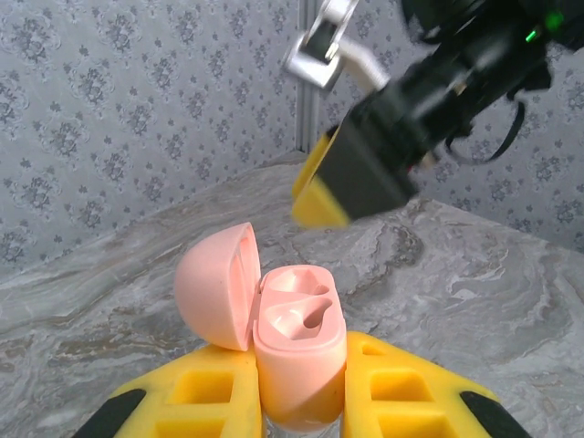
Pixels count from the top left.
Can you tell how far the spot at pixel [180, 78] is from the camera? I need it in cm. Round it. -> approx. 62 centimeters
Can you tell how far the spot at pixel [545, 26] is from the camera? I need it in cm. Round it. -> approx. 21 centimeters
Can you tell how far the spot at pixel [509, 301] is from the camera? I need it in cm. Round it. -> approx. 49 centimeters
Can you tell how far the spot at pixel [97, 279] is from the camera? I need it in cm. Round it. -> approx. 51 centimeters
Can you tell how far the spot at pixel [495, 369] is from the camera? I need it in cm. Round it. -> approx. 41 centimeters
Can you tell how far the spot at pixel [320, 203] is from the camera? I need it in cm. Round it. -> approx. 21 centimeters
